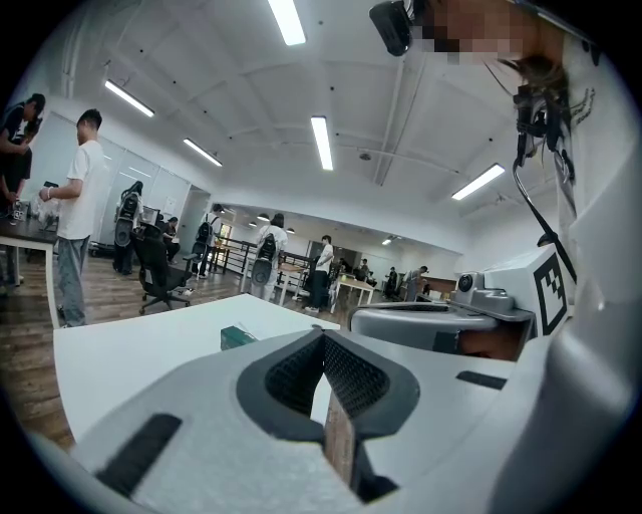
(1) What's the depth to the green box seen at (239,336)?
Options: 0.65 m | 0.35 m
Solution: 0.35 m
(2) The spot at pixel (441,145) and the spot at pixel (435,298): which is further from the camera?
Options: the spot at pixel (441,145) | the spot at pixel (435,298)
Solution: the spot at pixel (435,298)
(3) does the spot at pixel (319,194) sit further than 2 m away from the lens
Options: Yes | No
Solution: Yes
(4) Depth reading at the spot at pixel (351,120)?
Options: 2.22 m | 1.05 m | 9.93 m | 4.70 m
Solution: 2.22 m
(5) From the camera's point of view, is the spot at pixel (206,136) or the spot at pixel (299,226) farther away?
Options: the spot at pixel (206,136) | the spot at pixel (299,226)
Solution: the spot at pixel (299,226)
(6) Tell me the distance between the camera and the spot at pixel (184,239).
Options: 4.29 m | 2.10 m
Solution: 4.29 m
